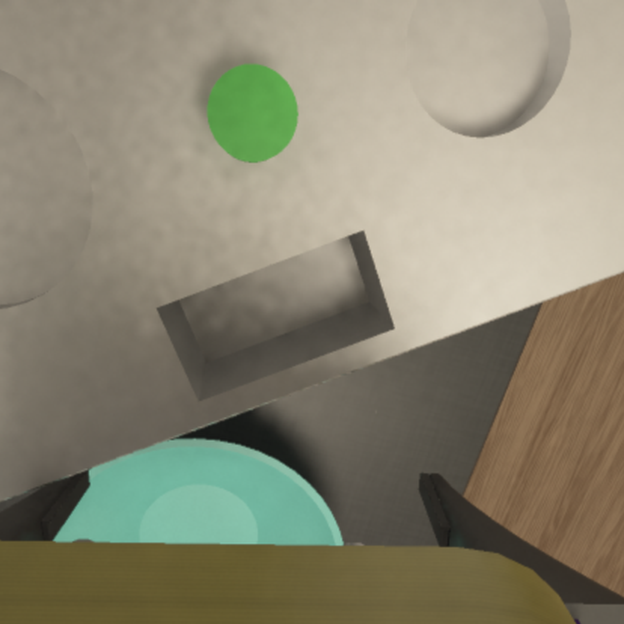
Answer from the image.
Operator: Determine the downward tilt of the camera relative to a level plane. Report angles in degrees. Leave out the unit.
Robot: 75
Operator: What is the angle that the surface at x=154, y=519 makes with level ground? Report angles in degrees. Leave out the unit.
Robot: 0
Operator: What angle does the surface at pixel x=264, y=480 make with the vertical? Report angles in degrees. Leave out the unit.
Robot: 48
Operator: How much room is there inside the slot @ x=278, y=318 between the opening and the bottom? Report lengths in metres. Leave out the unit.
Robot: 0.024
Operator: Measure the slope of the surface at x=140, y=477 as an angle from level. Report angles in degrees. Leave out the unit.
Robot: 40
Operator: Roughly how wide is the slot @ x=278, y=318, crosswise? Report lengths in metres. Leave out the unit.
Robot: 0.020
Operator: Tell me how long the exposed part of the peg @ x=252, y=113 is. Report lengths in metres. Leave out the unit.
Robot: 0.011
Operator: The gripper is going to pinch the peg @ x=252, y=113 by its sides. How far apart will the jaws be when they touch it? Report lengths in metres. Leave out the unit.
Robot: 0.014
